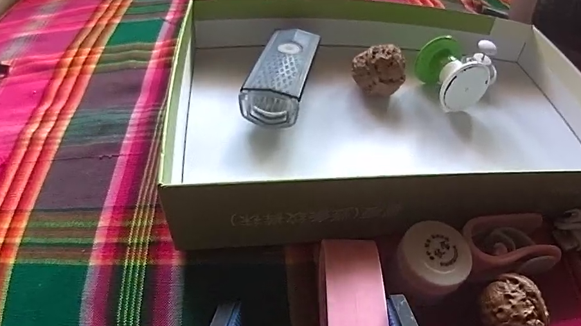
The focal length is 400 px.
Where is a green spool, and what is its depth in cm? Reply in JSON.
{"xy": [436, 58], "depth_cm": 20.3}
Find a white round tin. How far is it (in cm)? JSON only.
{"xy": [433, 253], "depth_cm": 12.8}
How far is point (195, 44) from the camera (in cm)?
21.5
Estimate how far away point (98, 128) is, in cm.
17.4
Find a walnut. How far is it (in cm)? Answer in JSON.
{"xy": [380, 68], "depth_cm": 18.8}
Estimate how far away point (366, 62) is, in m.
0.19
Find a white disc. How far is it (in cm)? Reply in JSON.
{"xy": [466, 83], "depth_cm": 19.1}
